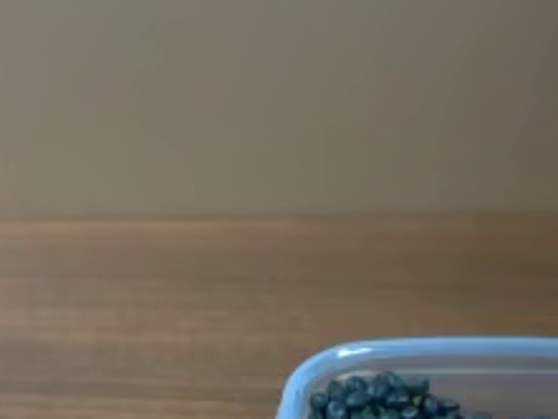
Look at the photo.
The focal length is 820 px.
| the surface at <294, 412> depth (from camera) | 30 centimetres |
| estimated depth of the surface at <347, 329> | 49 centimetres |
| distance camera to the surface at <385, 132> | 62 centimetres |
| the surface at <16, 283>-the surface at <427, 182> closer to camera | the surface at <16, 283> |
| the surface at <385, 132> → the surface at <425, 230> length | 8 centimetres |
| viewer distance to the surface at <425, 230> | 61 centimetres |
| the surface at <483, 208> distance from viewpoint | 64 centimetres |
| 3D dist the surface at <483, 208> to the surface at <427, 182> | 5 centimetres |
